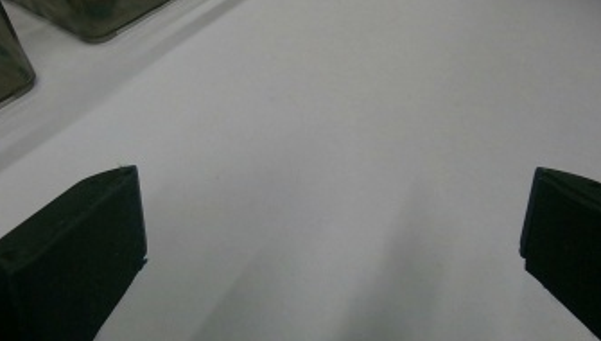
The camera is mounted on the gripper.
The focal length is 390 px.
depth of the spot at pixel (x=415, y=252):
5.7 inches
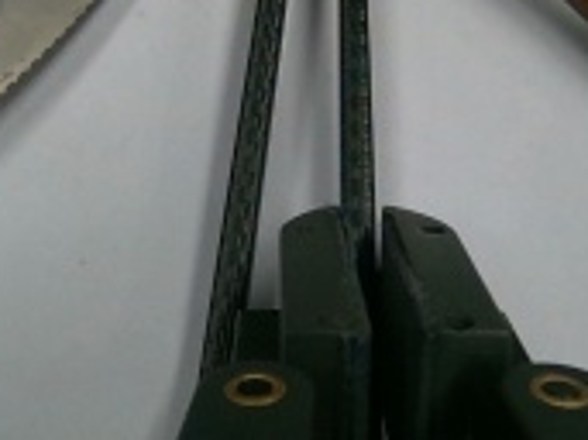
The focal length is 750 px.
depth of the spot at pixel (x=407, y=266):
3.4 inches
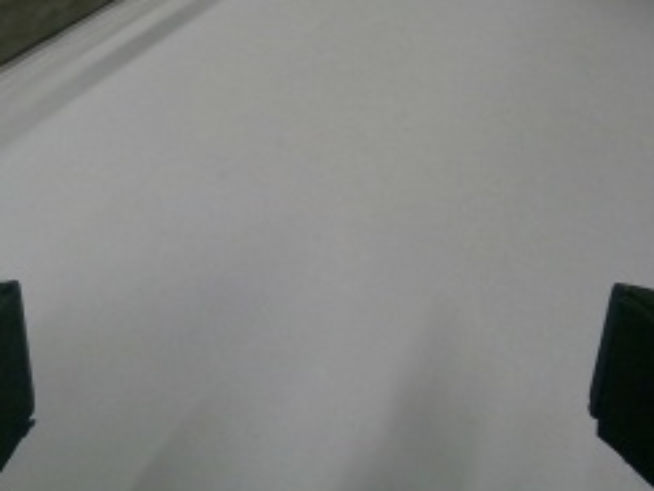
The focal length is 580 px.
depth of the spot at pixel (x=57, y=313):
5.5 inches
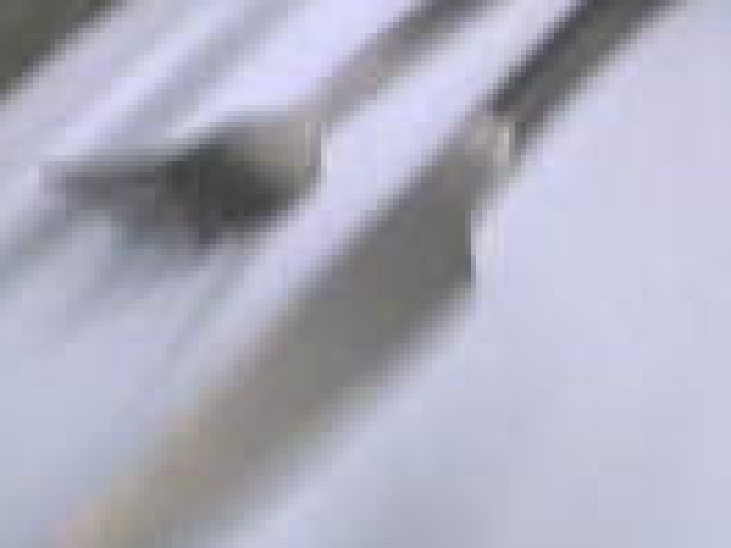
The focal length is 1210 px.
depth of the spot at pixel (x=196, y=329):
8.0 inches
